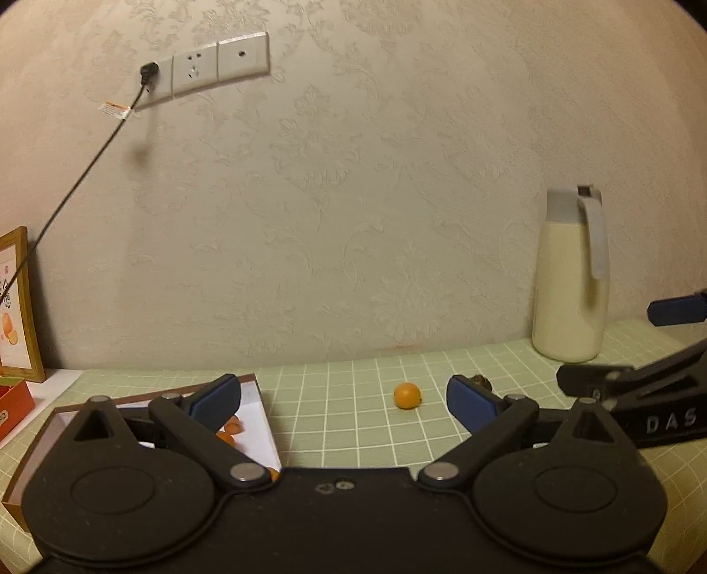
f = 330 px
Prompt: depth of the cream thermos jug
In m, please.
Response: 0.388

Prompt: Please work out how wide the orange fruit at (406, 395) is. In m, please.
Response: 0.035

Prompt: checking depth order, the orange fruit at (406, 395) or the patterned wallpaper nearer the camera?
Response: orange fruit

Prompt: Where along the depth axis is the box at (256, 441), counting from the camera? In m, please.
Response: 0.349

